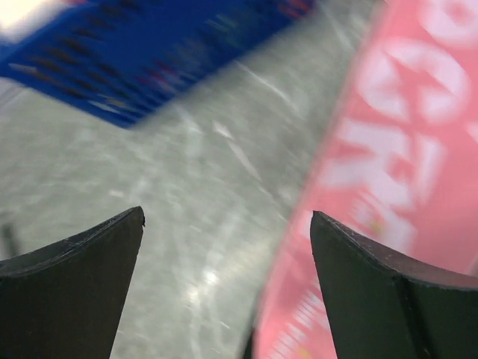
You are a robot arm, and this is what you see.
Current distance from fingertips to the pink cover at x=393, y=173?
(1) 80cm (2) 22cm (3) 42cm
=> 2
